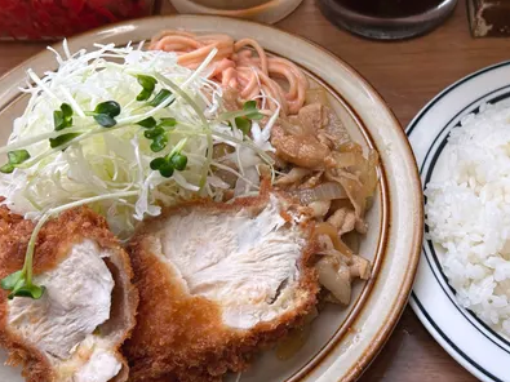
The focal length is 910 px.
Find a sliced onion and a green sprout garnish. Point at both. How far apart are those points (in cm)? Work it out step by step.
Sliced onion: at (320, 192), depth ~ 44.1 cm
Green sprout garnish: at (25, 272), depth ~ 37.8 cm
Offset in the image plane ~ 12.5 cm
Depth offset = 44.1 - 37.8 = 6.3 cm
Total distance = sqrt(offset in the image plane**2 + depth offset**2) = sqrt(12.5**2 + 6.3**2) = 14.0 cm
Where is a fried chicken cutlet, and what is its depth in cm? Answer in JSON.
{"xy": [216, 289], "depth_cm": 40.0}
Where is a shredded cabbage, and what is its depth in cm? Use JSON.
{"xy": [124, 141], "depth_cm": 42.3}
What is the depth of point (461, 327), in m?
0.418
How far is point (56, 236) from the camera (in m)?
0.395
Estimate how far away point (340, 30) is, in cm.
54.8
